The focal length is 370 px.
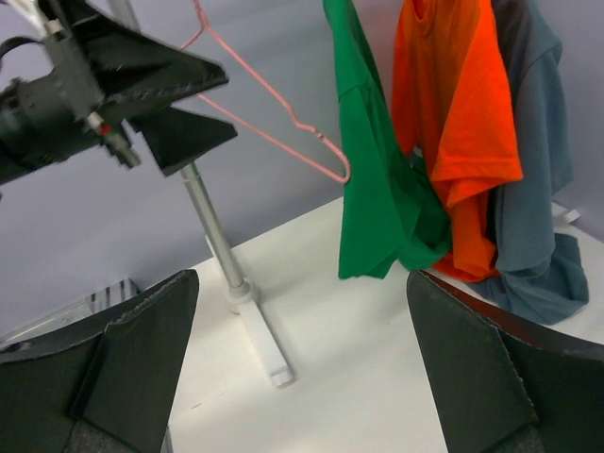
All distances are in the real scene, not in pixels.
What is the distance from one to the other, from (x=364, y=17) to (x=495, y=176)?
457 mm

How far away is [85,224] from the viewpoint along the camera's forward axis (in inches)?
25.61

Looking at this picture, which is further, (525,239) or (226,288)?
(226,288)

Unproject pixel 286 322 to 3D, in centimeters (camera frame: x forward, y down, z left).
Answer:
(59.0, 14.6, 3.1)

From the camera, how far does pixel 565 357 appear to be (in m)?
0.062

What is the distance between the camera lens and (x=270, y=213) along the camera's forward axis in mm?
803

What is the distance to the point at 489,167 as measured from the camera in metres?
0.334

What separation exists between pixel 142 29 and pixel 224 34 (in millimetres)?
118

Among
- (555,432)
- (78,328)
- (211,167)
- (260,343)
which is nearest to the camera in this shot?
(555,432)

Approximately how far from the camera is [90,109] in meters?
0.221

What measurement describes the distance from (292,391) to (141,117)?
0.389 metres

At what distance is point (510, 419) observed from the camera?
75 millimetres

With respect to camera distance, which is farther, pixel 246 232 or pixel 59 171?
pixel 246 232

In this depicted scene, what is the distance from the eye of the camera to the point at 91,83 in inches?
8.55

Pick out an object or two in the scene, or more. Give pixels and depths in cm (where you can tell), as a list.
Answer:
- pink hanger [274,99]
- green t-shirt [377,189]: 35.6 cm

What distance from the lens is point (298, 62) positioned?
0.648 metres

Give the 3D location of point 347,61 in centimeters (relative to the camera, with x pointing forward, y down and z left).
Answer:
(30.6, -14.0, -3.5)

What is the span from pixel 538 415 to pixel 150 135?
33.7 cm
